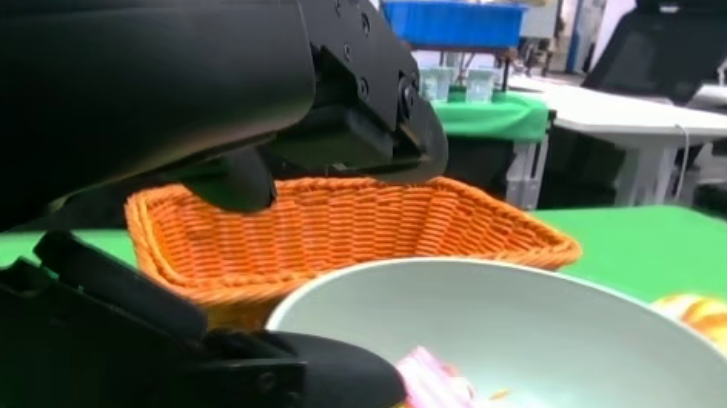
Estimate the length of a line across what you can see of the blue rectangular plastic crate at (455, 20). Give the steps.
Real size: about 8.3 cm
Opposite edges: (452, 49), (454, 0)
Size in pixels = sqrt((454 - 452)^2 + (49 - 0)^2) = 49 px
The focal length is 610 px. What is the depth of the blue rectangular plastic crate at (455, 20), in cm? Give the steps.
Depth = focal length * real size / size in pixels = 610 * 8.3 / 49 = 103.3 cm
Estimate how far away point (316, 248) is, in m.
0.518
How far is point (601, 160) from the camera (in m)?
1.512
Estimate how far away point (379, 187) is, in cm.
53.1
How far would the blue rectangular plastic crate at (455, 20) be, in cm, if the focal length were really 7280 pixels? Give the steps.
Depth = focal length * real size / size in pixels = 7280 * 8.3 / 49 = 1233.1 cm
